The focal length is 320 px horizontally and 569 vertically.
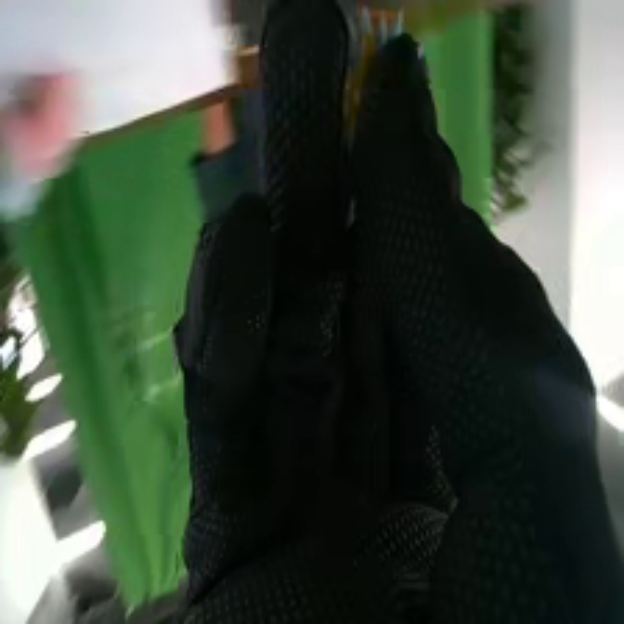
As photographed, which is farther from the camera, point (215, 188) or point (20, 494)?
point (20, 494)

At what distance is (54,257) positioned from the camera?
1.108m

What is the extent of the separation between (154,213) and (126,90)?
40.57 inches

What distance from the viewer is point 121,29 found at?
0.588 feet

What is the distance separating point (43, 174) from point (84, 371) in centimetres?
121.0

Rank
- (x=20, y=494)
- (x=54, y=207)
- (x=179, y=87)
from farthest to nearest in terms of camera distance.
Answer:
(x=20, y=494) → (x=54, y=207) → (x=179, y=87)

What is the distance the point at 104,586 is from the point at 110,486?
2.495 meters

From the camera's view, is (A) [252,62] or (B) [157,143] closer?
(A) [252,62]

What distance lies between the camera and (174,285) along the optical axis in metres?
1.216

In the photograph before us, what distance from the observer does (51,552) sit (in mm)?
2743

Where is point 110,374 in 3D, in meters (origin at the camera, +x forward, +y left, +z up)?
(1.209, 0.793, -0.141)

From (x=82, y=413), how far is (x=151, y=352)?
11.06 inches

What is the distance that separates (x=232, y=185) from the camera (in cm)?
68.8

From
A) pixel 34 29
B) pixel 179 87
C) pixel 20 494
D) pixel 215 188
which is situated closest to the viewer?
pixel 34 29

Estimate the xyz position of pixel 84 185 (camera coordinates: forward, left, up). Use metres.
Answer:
(1.124, 0.829, 0.253)

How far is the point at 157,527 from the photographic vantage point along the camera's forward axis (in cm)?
132.4

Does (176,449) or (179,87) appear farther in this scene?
(176,449)

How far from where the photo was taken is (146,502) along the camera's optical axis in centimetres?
132.0

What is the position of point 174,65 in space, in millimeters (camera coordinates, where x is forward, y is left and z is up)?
(245, 111, 108)

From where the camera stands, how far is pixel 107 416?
4.028 ft

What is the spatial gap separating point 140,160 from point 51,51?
43.58 inches

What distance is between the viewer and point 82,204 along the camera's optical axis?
1129 millimetres
